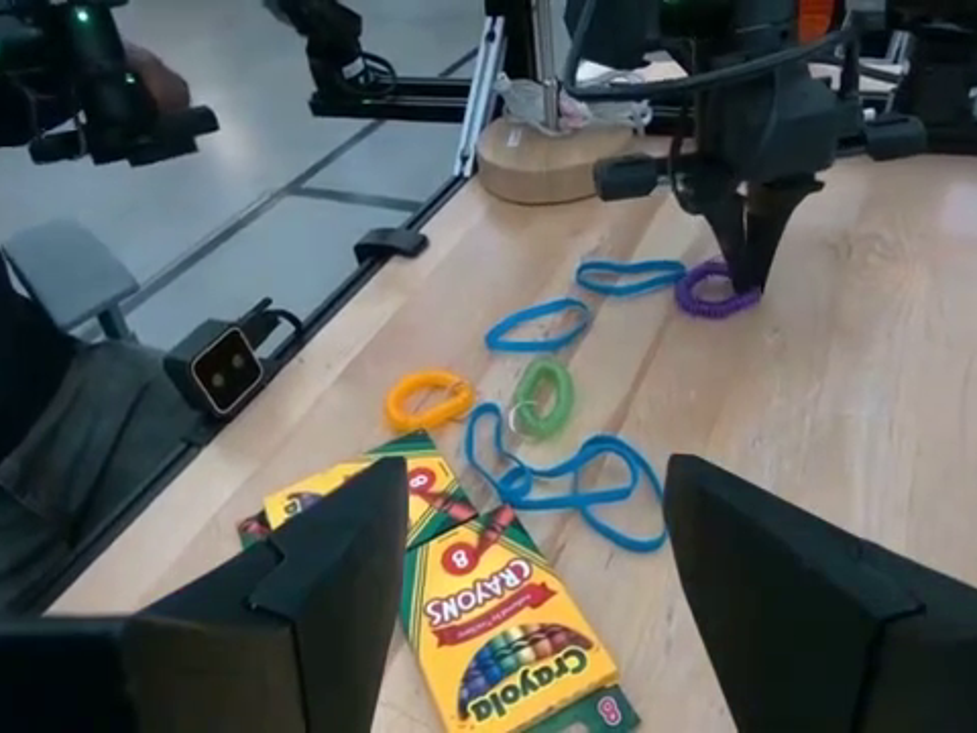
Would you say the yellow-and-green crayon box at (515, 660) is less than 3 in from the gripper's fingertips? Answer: No.
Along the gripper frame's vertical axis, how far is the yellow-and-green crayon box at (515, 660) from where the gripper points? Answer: Down 6.1 in.
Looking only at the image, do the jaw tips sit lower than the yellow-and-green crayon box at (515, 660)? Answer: No.
